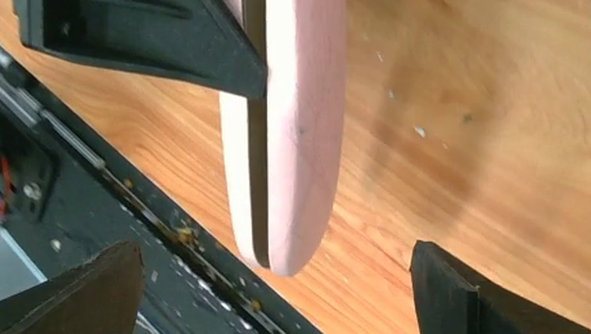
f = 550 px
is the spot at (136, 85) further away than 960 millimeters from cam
no
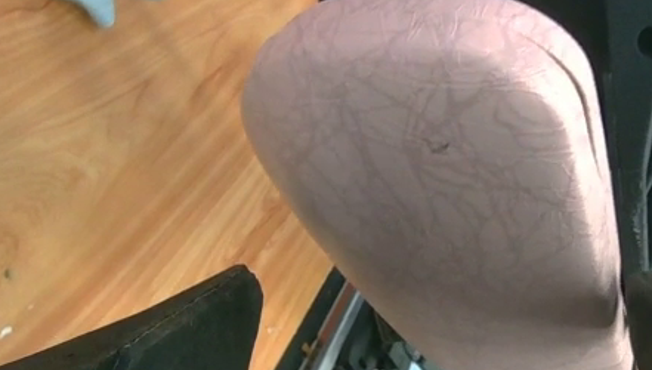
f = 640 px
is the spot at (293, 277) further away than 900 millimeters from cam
no
